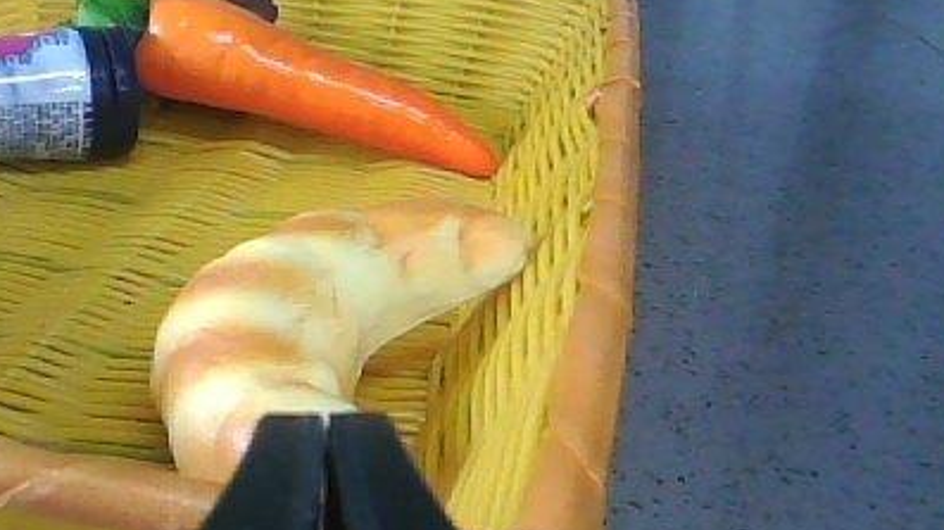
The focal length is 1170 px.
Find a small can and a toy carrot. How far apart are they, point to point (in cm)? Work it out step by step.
Small can: at (41, 96), depth: about 39.6 cm
Toy carrot: at (205, 51), depth: about 42.4 cm
Difference across the image: about 5.6 cm
Depth difference = 42.4 - 39.6 = 2.8 cm
Distance = sqrt(difference across the image^2 + depth difference^2) = sqrt(5.6^2 + 2.8^2) = 6.3 cm
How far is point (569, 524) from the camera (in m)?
0.163
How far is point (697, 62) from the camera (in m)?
0.576
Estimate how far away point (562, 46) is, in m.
0.486
